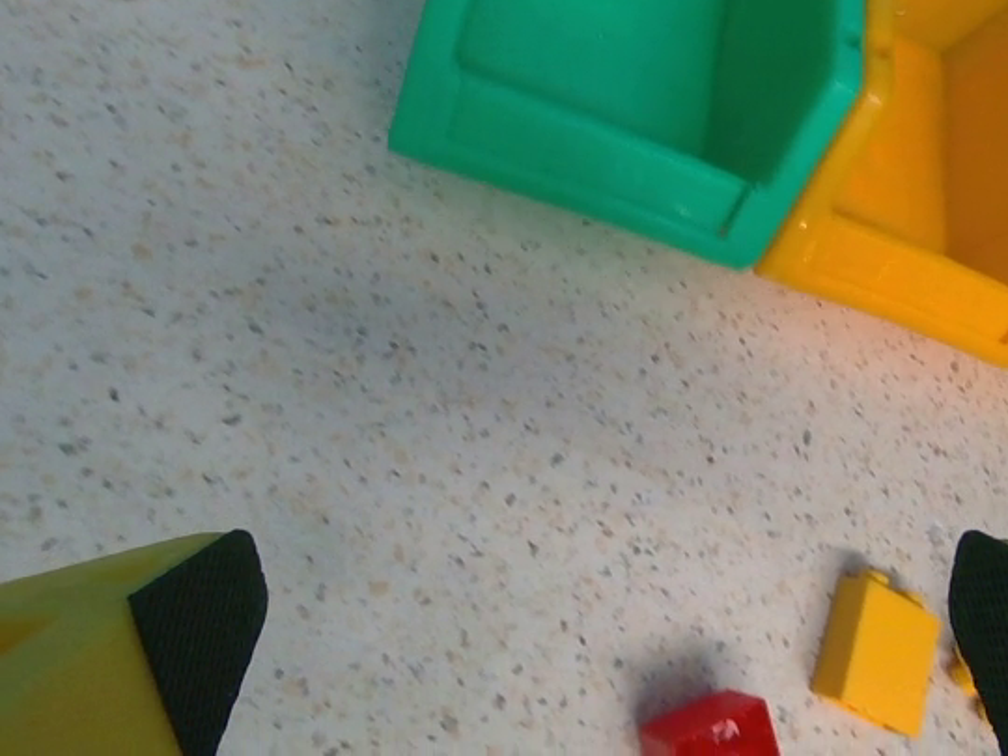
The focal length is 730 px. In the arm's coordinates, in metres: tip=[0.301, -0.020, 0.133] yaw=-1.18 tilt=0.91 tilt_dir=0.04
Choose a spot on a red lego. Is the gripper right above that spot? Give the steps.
Red lego: pixel (728, 723)
Spot straight below the gripper: (428, 574)
Error right in the image ~ 0.081 m
Error up in the image ~ -0.038 m
Image right, in the arm's axes = (cos(yaw), sin(yaw)) = (cos(-1.18), sin(-1.18)) = (0.381, -0.925)
Image up, in the arm's axes = (-sin(yaw), cos(yaw)) = (0.925, 0.381)
Move = error right * image right + error up * image up = 0.081 * (0.381, -0.925) + (-0.038) * (0.925, 0.381) = (-0.004, -0.089) m
New position = tip + move = (0.301, -0.020) + (-0.004, -0.089) = (0.297, -0.109) m
Distance to move = sqrt((-0.004)**2 + (-0.089)**2) = 0.089 m
Lined up (within 0.02 m)? 0.089 >= 0.02, so no
